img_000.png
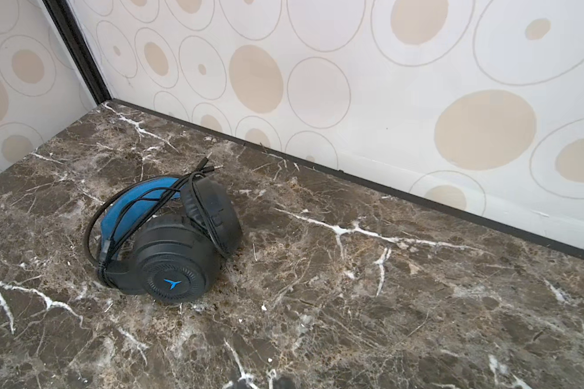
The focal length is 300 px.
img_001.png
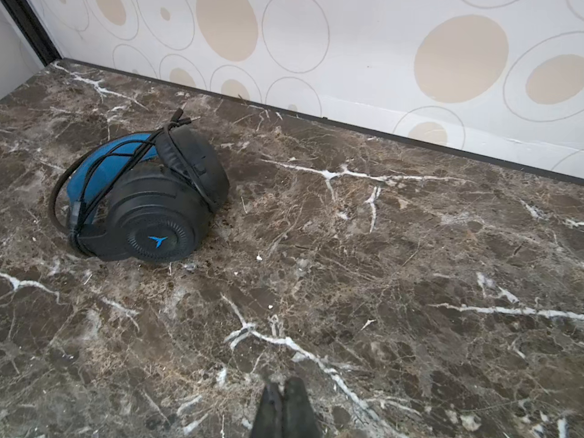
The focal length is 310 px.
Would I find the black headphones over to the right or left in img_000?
left
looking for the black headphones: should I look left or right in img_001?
left
